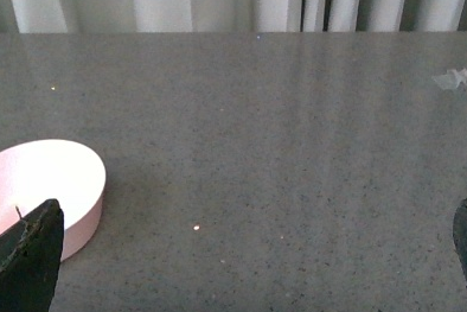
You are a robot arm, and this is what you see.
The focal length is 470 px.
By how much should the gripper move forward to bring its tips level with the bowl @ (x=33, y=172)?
Around 263 millimeters

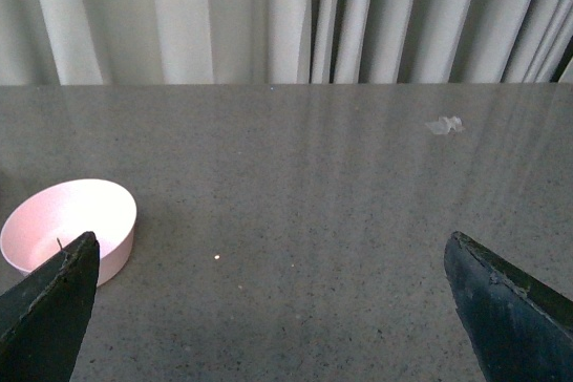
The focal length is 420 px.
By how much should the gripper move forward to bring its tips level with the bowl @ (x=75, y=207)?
Around 263 millimeters

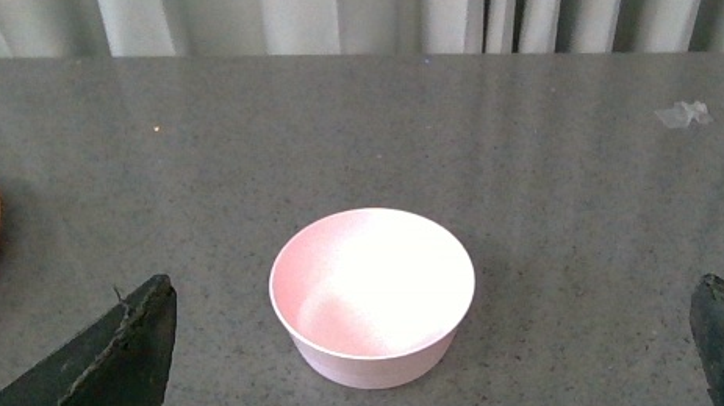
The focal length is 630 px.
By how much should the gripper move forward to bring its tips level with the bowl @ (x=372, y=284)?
Around 227 millimeters

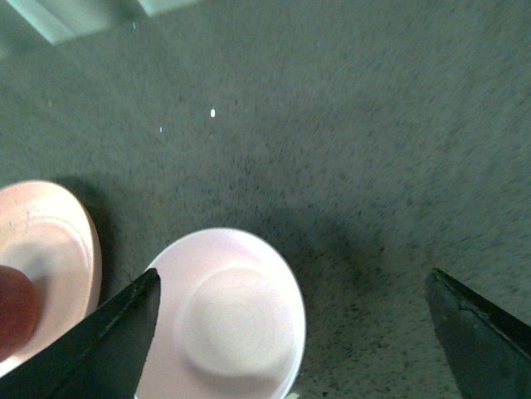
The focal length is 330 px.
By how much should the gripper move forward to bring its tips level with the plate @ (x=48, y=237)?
Around 182 millimeters

